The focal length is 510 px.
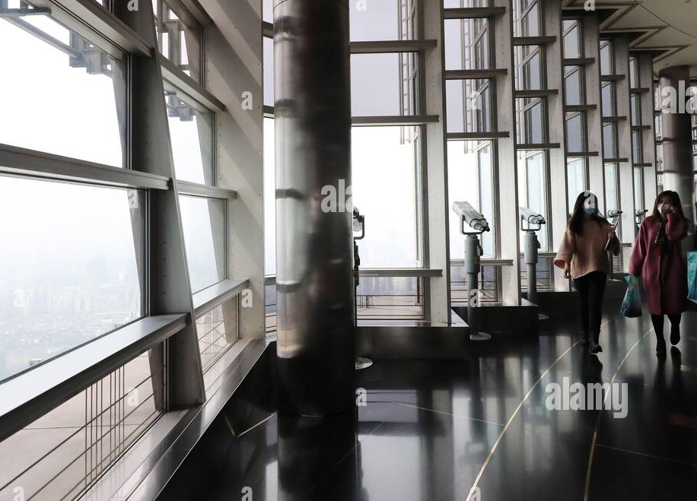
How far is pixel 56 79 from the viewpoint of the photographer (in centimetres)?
202

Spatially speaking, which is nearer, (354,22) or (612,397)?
(612,397)

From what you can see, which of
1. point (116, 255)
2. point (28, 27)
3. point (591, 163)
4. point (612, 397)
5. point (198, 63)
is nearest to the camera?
point (28, 27)

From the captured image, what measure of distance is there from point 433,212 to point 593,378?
2.21 meters

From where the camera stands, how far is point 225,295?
373 centimetres

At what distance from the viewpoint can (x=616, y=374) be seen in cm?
398

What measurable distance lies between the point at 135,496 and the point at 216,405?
916 mm

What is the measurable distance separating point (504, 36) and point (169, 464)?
238 inches

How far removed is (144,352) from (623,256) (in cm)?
978

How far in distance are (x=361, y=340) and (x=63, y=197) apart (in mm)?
3115

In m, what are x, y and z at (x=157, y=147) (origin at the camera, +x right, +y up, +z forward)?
(-0.99, 0.53, 2.66)

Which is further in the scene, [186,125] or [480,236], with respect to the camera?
[480,236]

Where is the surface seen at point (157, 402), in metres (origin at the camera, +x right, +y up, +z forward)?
(-1.01, -0.80, 2.76)

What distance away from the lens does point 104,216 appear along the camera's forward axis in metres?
2.34

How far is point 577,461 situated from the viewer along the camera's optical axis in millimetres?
2530

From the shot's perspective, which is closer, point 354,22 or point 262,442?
point 262,442

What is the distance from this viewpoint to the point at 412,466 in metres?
2.57

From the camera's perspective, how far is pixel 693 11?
8.67m

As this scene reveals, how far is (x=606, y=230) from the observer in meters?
4.71

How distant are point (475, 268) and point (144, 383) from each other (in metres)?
3.69

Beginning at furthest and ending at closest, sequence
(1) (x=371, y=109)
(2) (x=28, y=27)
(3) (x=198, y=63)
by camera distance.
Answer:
(1) (x=371, y=109) → (3) (x=198, y=63) → (2) (x=28, y=27)

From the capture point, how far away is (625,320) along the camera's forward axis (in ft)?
20.5

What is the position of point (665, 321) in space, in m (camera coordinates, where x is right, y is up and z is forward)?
(4.21, -0.95, 6.70)
